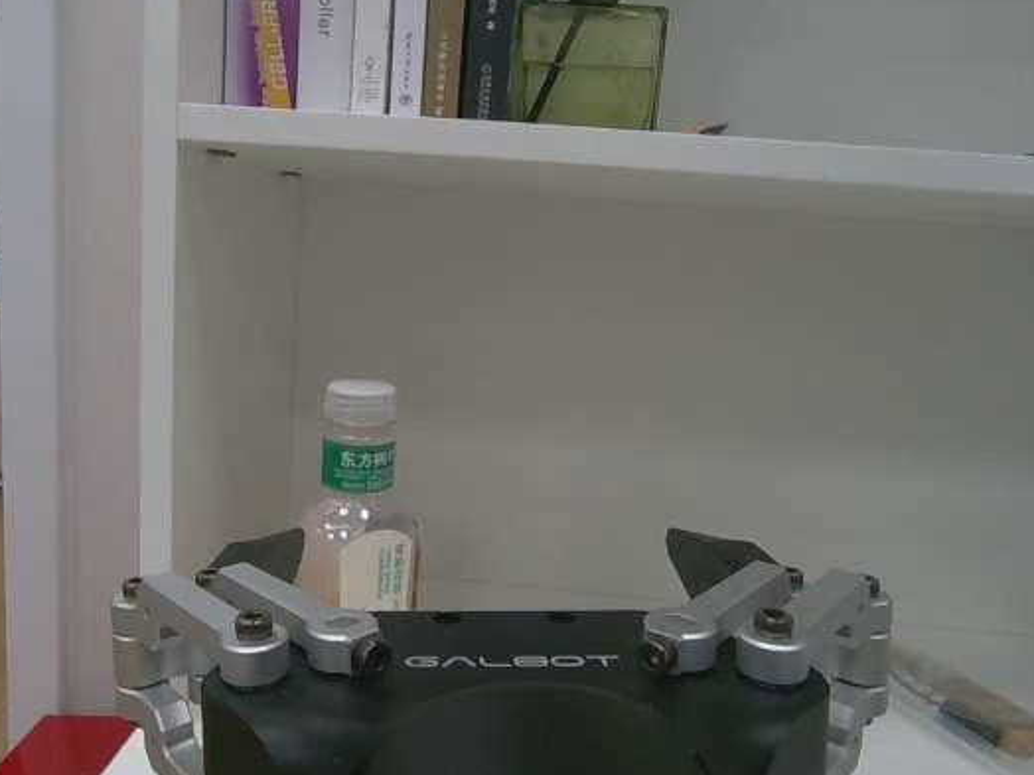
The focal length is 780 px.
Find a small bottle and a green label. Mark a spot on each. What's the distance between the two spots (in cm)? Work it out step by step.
Small bottle: at (612, 64), depth ≈ 47.0 cm
Green label: at (354, 468), depth ≈ 42.3 cm
Gap across the image ≈ 28.3 cm
Depth gap = 47.0 - 42.3 = 4.7 cm
Straight-line distance = sqrt(gap across the image^2 + depth gap^2) = sqrt(28.3^2 + 4.7^2) = 28.7 cm
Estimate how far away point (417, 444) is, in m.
0.65
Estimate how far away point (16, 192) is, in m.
0.64
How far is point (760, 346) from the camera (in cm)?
61.1
